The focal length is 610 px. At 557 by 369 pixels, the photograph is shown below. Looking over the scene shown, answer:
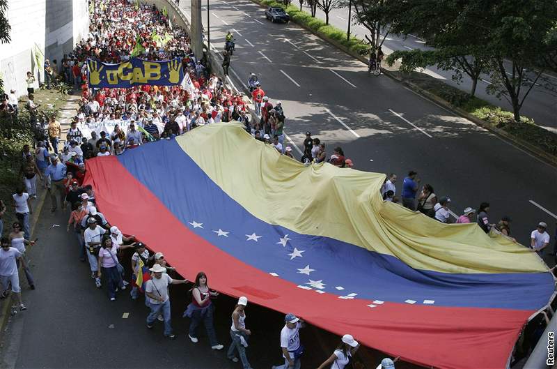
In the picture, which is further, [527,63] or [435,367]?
[527,63]

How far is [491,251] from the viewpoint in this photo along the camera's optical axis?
10.7 meters

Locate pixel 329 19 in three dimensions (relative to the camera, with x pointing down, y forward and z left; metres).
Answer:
(-14.01, 51.47, -4.35)

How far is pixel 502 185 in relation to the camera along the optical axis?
1847 centimetres

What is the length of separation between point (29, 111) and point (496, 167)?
52.2 feet

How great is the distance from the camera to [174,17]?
51.6 m

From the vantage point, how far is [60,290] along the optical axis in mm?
12016

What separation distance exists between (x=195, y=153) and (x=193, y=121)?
508 cm

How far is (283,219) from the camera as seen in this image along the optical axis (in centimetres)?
1250

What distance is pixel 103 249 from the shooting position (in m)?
11.4

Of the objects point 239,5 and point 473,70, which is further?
point 239,5

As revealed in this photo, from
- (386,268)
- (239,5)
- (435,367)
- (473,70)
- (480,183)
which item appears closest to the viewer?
(435,367)

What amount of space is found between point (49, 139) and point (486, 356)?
15.8 metres

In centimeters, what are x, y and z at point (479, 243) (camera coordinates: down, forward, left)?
(108, 1110, -368)

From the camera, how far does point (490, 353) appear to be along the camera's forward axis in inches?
304

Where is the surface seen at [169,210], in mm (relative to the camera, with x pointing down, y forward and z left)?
(563, 13242, 2381)

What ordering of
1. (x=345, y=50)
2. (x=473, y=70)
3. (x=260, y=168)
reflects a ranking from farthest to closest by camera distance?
1. (x=345, y=50)
2. (x=473, y=70)
3. (x=260, y=168)

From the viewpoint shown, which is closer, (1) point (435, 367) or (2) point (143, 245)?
(1) point (435, 367)

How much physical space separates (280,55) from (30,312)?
28068 millimetres

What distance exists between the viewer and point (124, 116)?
66.6 ft

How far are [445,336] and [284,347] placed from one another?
2292mm

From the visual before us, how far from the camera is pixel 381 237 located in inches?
441

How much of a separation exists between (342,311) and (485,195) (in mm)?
9835
